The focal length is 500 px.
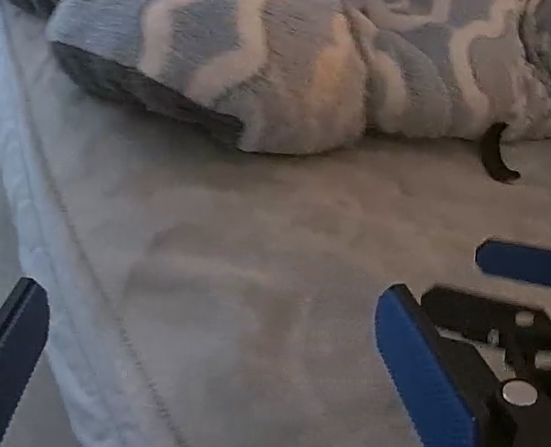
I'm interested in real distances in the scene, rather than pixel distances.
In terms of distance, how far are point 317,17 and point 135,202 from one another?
0.16 meters

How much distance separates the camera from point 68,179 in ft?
1.02

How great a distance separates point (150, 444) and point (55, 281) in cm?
15.3

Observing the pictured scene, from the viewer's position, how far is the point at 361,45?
329mm

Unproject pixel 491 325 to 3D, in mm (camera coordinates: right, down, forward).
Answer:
(78, 38, 167)

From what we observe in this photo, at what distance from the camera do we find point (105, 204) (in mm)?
292

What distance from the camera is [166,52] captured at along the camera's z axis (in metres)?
0.26

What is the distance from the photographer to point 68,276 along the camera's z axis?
286mm

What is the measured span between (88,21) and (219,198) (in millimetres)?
140

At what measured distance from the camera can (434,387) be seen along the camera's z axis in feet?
0.31

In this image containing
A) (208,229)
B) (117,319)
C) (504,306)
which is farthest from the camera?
(208,229)

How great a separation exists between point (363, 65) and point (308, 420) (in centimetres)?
22.8

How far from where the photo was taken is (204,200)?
0.972ft

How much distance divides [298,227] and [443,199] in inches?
5.18

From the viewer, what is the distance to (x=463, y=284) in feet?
0.97

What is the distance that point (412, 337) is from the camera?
10.6 cm

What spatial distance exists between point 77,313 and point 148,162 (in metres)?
0.11

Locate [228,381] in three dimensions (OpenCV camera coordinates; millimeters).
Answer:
(-20, 74, 225)

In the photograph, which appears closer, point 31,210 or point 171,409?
point 171,409

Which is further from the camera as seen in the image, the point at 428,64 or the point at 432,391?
the point at 428,64

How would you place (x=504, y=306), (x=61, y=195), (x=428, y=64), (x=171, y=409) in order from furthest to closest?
1. (x=428, y=64)
2. (x=61, y=195)
3. (x=171, y=409)
4. (x=504, y=306)

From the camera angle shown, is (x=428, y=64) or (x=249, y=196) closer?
(x=249, y=196)

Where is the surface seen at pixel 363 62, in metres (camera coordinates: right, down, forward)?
(0.062, -0.108, 0.326)
